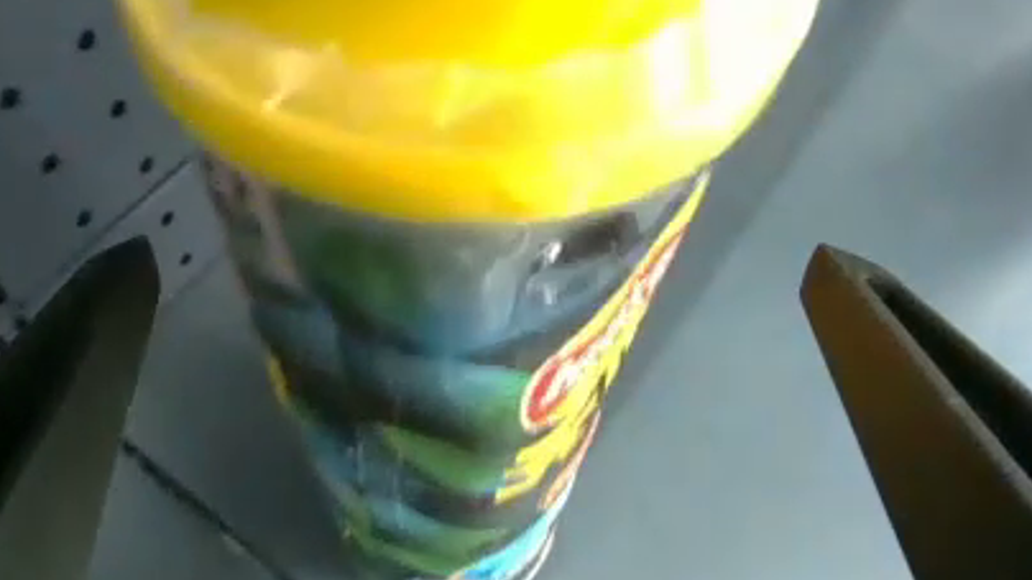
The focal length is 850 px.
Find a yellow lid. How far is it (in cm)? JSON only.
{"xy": [466, 24], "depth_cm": 7.3}
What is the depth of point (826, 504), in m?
0.27
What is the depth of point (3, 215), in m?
0.23
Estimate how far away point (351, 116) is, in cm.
7.6
